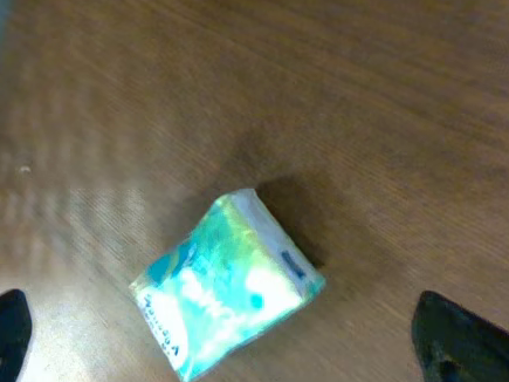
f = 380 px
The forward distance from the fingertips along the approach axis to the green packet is 4.0 cm.
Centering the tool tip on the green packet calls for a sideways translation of 0.7 cm right.
